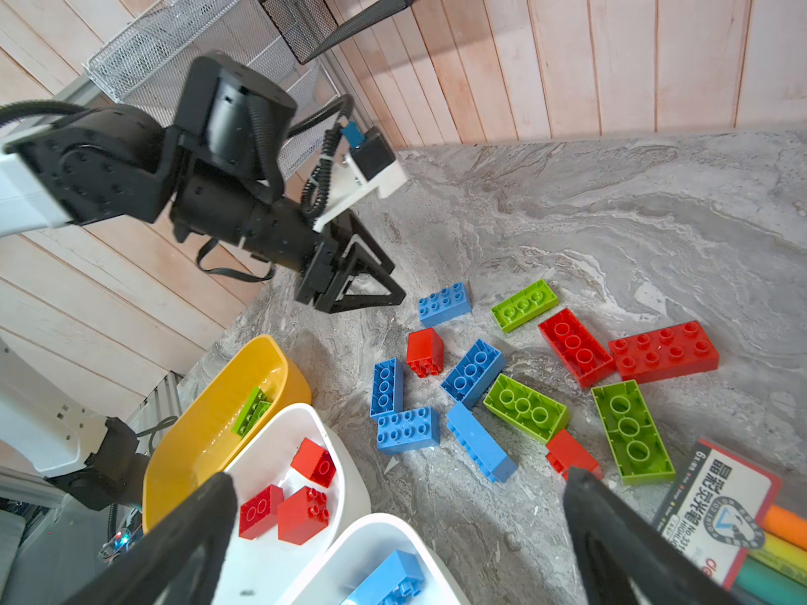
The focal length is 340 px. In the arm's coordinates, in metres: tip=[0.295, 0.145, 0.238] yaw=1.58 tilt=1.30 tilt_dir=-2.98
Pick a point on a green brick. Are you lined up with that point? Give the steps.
Green brick: pixel (639, 452)
Spot straight below the gripper: (559, 589)
Error right in the image ≈ 0.082 m
Error up in the image ≈ 0.065 m
Image right, in the arm's axes = (cos(yaw), sin(yaw)) = (cos(1.58), sin(1.58)) = (-0.009, 1.000)
Image up, in the arm's axes = (-sin(yaw), cos(yaw)) = (-1.000, -0.009)
Move = error right · image right + error up · image up = 0.082 · (-0.009, 1.000) + 0.065 · (-1.000, -0.009) = (-0.066, 0.081) m
Target = tip + move = (0.295, 0.145) + (-0.066, 0.081) = (0.229, 0.226) m
Length of the move = √((-0.066)² + 0.081²) = 0.104 m
Lined up (within 0.02 m)? 0.104 ≥ 0.02, so no
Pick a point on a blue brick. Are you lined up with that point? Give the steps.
Blue brick: pixel (485, 450)
Spot straight below the gripper: (559, 589)
Error right in the image ≈ -0.024 m
Error up in the image ≈ 0.083 m
Image right, in the arm's axes = (cos(yaw), sin(yaw)) = (cos(1.58), sin(1.58)) = (-0.009, 1.000)
Image up, in the arm's axes = (-sin(yaw), cos(yaw)) = (-1.000, -0.009)
Move = error right · image right + error up · image up = -0.024 · (-0.009, 1.000) + 0.083 · (-1.000, -0.009) = (-0.083, -0.025) m
Target = tip + move = (0.295, 0.145) + (-0.083, -0.025) = (0.212, 0.120) m
Length of the move = √((-0.083)² + (-0.025)²) = 0.087 m
Lined up (within 0.02 m)? 0.087 ≥ 0.02, so no
